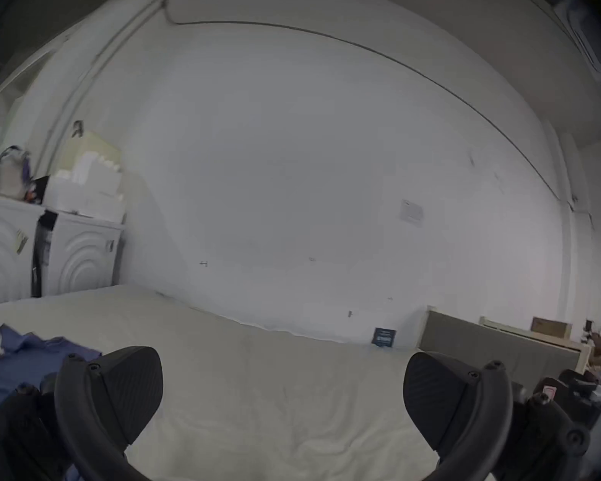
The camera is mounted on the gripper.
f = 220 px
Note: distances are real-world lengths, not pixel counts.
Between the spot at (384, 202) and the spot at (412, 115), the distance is 0.98 m.
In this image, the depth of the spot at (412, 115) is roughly 1.60 m.
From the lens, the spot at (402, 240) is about 1.46 m away.
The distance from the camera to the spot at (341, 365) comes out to 0.87 m.
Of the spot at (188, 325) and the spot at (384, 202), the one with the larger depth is the spot at (384, 202).
